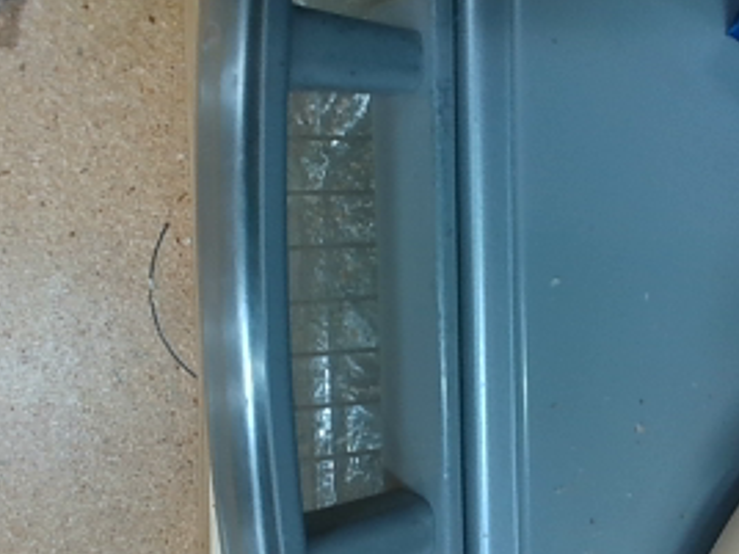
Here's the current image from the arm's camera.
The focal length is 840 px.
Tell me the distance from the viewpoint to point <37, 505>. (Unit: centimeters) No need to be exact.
39

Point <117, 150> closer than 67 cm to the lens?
Yes

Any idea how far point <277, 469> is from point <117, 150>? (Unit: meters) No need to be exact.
0.27

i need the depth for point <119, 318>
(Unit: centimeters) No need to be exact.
39

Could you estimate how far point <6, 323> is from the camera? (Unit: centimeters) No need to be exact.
38

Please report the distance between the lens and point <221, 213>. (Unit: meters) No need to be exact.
0.15

